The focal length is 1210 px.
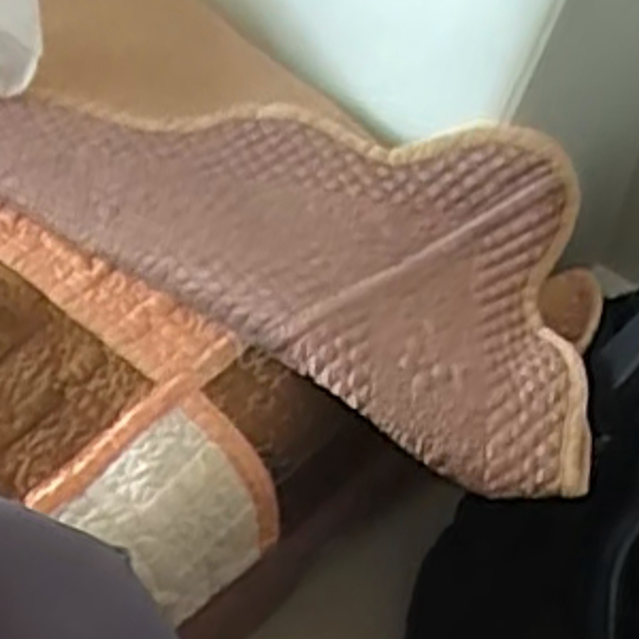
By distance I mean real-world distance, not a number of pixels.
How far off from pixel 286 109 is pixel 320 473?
20.3cm

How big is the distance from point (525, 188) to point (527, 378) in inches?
4.38

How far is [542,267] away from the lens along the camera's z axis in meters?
0.705

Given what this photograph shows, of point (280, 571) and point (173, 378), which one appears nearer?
point (173, 378)

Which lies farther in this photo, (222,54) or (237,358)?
(222,54)

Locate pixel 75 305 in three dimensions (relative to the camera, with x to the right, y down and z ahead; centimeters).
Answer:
(-12.8, -0.7, 63.3)

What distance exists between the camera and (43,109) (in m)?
0.682

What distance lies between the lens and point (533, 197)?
0.688 meters

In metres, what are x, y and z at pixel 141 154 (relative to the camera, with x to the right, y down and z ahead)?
(-0.096, -0.088, 0.658)

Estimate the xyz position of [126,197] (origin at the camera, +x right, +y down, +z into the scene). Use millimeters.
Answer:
(-102, -64, 641)

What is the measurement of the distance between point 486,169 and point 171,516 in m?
0.257

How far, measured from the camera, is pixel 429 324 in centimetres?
64.8

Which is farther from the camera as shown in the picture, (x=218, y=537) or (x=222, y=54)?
(x=222, y=54)

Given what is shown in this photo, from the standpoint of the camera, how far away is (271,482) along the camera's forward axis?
62.1 centimetres

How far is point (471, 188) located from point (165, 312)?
0.599 ft

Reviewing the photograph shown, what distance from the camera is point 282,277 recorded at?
62.2 centimetres

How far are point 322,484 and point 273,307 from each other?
0.110 metres

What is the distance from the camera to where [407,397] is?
24.12 inches

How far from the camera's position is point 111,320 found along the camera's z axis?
632 millimetres

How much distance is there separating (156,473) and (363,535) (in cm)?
26.5

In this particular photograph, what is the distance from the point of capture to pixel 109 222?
2.114 feet
